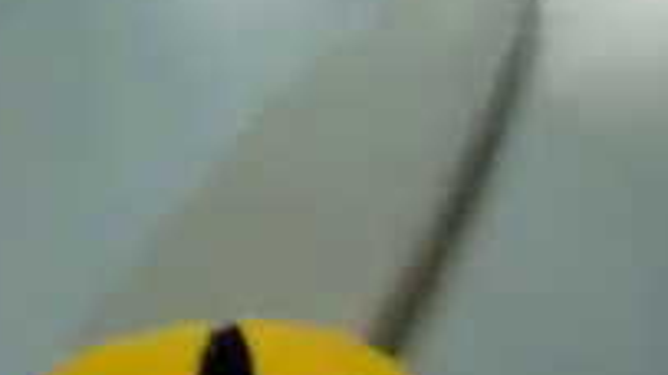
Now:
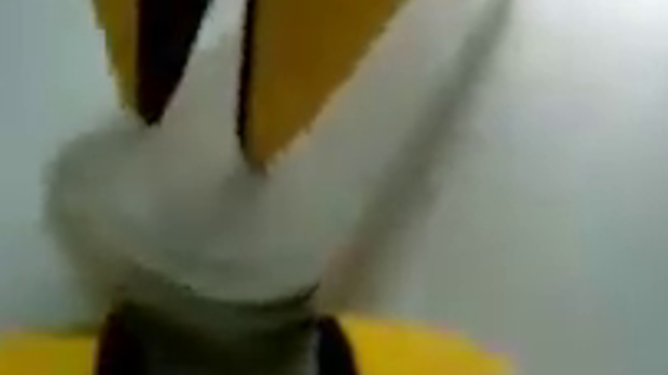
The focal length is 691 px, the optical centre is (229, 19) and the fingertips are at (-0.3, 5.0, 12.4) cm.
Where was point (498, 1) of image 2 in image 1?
[537, 15]
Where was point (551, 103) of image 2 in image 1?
[589, 120]
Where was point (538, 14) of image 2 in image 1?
[578, 26]
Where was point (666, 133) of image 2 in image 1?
out of view
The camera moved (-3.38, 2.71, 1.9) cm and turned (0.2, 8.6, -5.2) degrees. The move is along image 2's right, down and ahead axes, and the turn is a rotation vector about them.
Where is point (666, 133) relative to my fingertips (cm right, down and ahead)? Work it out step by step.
In image 1: out of view, so can't triangulate
Depth by eye ≈ 17.9 cm
Right of the camera ≈ 13.4 cm
Down from the camera ≈ 3.5 cm
Offset = (right, down, depth) − fingertips = (13.4, 3.5, 17.9) − (-0.3, 5.0, 12.4) = (13.7, -1.5, 5.5) cm
Would closing now pinch that exact spot? no
